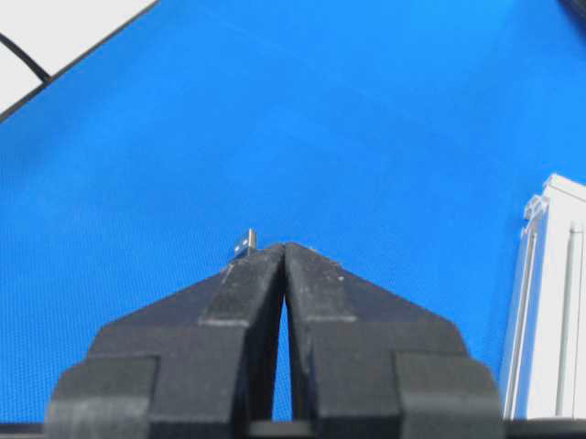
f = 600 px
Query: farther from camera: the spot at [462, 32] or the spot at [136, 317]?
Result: spot at [462, 32]
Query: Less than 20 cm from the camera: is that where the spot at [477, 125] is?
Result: Nope
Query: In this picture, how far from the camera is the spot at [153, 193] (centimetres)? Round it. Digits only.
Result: 28
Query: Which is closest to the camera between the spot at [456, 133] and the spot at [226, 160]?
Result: spot at [226, 160]
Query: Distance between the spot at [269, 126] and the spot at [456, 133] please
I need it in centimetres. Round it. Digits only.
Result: 12
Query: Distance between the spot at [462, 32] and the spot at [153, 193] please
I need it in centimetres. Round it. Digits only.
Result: 29
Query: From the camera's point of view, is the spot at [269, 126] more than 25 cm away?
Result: Yep
